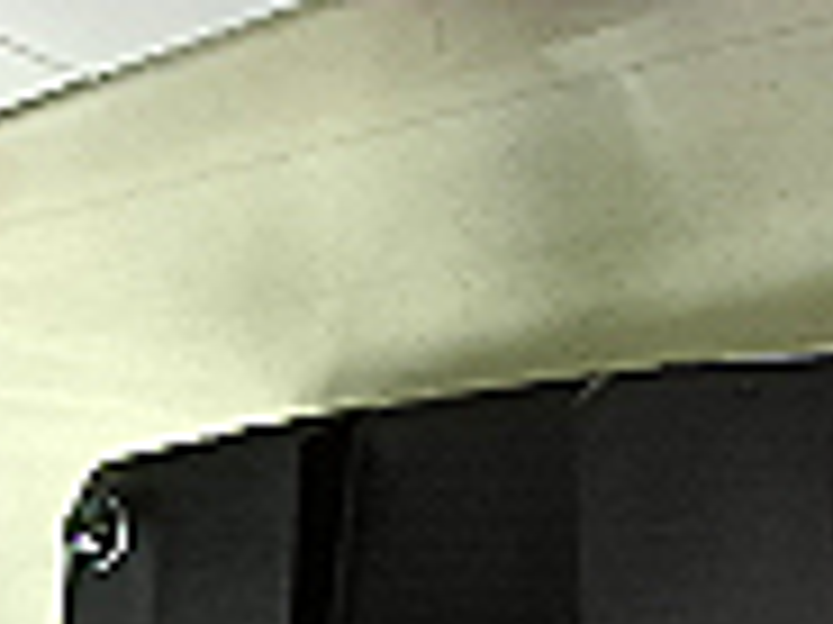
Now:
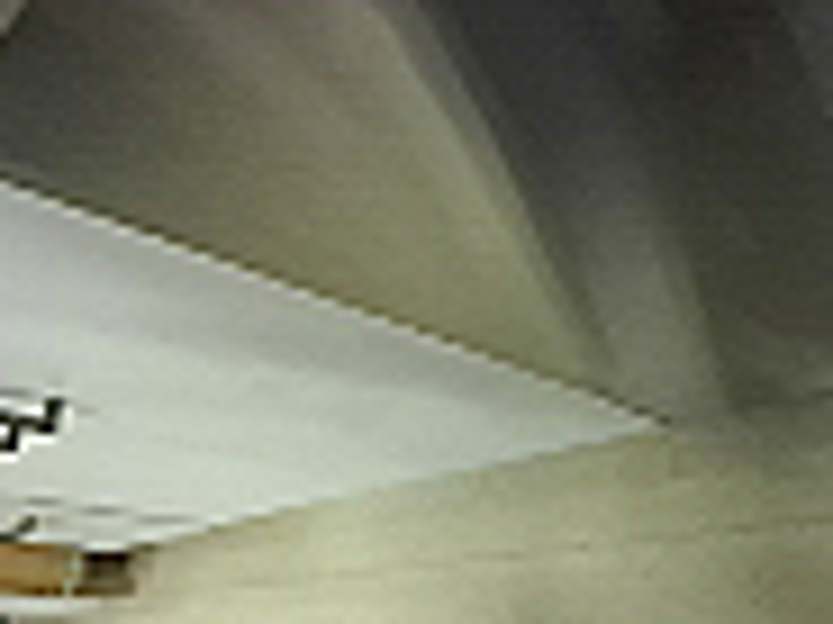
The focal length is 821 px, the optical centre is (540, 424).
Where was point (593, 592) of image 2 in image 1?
[340, 189]
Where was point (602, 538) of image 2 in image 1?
[351, 128]
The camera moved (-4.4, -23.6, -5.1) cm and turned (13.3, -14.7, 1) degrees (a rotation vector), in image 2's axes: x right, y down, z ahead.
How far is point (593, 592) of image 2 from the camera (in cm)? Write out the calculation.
Match in image 1: (340, 189)
Lens distortion: small
Without the rotation = (340, 189) rotated by (-13.3, 14.7, -1) degrees = (556, 392)
Disparity in y = 392 - 592 = -200 px
Pixels from centre = 392 - 424 = -32 px
Depth = (focal length * move down - pixels from centre * move ahead) / disparity = (821 * (-23.6) - (-32) * (-5.1)) / (-200) = (-19375.6 - 163.2) / (-200) = -19538.8 / (-200) = 97.7 cm
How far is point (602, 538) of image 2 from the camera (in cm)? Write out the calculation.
Match in image 1: (351, 128)
Lens distortion: small
Without the rotation = (351, 128) rotated by (-13.3, 14.7, -1) degrees = (567, 337)
Disparity in y = 337 - 538 = -201 px
Pixels from centre = 337 - 424 = -87 px
Depth = (focal length * move down - pixels from centre * move ahead) / disparity = (821 * (-23.6) - (-87) * (-5.1)) / (-201) = (-19375.6 - 443.7) / (-201) = -19819.3 / (-201) = 98.6 cm
